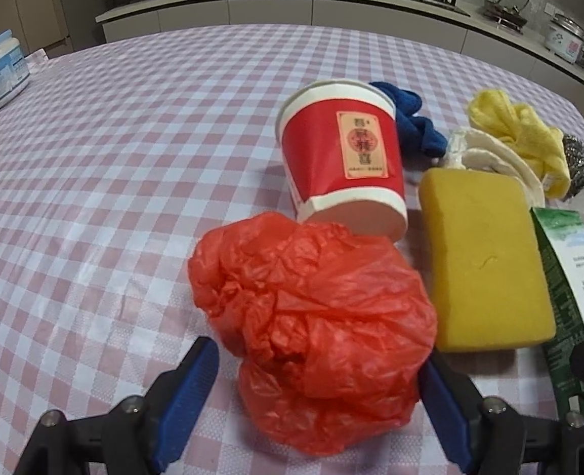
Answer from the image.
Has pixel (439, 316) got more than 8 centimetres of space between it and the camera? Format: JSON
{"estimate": true}

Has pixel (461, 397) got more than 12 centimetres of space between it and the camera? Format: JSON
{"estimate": false}

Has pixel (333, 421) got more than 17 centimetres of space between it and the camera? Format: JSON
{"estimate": false}

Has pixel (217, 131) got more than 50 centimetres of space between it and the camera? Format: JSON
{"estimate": false}

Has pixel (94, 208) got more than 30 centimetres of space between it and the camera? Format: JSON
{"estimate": false}

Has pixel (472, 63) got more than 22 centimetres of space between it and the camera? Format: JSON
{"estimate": true}

